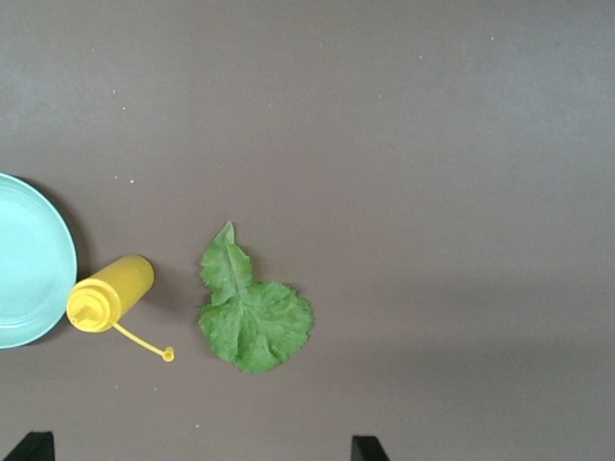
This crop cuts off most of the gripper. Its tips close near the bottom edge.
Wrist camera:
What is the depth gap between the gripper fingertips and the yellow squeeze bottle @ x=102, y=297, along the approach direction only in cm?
25.8

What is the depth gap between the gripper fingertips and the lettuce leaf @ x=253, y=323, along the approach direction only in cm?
39.6

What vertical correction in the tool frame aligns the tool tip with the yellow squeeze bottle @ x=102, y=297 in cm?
0.2 up

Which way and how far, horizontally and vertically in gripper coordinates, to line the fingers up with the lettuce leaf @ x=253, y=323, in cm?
2.9 to the right / 5.3 down

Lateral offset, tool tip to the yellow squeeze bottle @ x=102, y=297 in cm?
10.2 to the left

